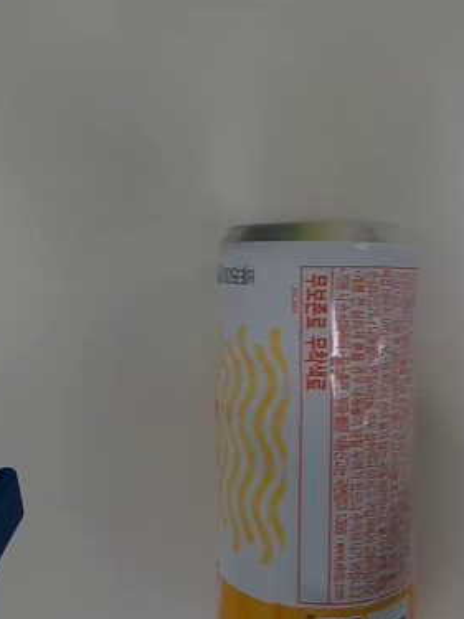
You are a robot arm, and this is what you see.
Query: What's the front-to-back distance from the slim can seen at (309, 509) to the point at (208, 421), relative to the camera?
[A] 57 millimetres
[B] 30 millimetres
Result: [A] 57 millimetres
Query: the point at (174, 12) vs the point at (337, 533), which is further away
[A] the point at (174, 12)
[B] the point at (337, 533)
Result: [A] the point at (174, 12)
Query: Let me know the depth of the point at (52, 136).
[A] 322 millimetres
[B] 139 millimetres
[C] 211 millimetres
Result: [C] 211 millimetres
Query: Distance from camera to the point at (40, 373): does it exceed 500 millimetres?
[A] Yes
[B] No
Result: [B] No
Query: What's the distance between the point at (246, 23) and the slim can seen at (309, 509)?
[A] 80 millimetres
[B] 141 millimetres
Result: [B] 141 millimetres
